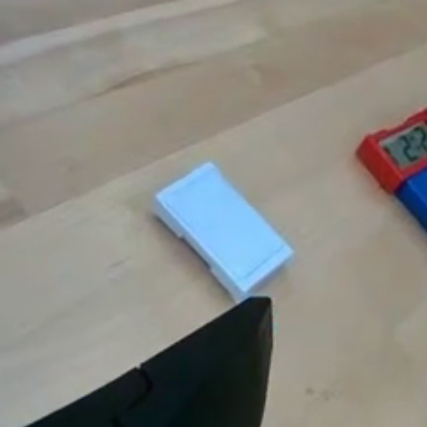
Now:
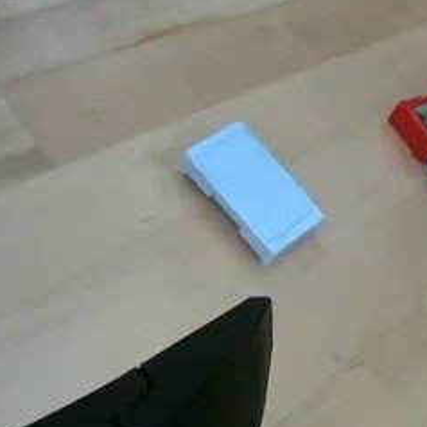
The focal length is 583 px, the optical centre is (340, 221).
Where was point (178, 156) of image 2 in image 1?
[149, 200]
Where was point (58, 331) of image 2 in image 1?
[34, 376]
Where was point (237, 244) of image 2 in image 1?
[209, 283]
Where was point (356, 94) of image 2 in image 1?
[323, 130]
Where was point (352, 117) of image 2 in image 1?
[320, 153]
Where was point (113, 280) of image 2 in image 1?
[88, 324]
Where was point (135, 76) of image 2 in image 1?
[107, 122]
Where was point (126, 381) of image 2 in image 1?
on the gripper
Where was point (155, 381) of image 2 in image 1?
on the gripper
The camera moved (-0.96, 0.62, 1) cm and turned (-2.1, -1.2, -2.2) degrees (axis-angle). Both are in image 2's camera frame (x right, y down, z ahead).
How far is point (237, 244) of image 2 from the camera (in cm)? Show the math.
Same point in image 1: (209, 283)
Lens distortion: small
Corrected for the turn = (209, 283) rotated by (2.1, 1.2, 2.2) degrees = (220, 256)
Parallax in x = 220 - 237 = -17 px
Pixels from centre = 220 - 340 = -120 px
Depth = (focal length * move right - pixels from centre * move ahead) / parallax = (583 * (-0.96) - (-120) * 1) / (-17) = (-559.68 - (-120)) / (-17) = -439.68 / (-17) = 25.9 cm
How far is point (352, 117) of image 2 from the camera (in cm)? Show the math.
Same point in image 1: (320, 153)
Lens distortion: small
Corrected for the turn = (320, 153) rotated by (2.1, 1.2, 2.2) degrees = (335, 131)
Parallax in x = 335 - 352 = -17 px
Pixels from centre = 335 - 340 = -5 px
Depth = (focal length * move right - pixels from centre * move ahead) / parallax = (583 * (-0.96) - (-5) * 1) / (-17) = (-559.68 - (-5)) / (-17) = -554.68 / (-17) = 32.6 cm
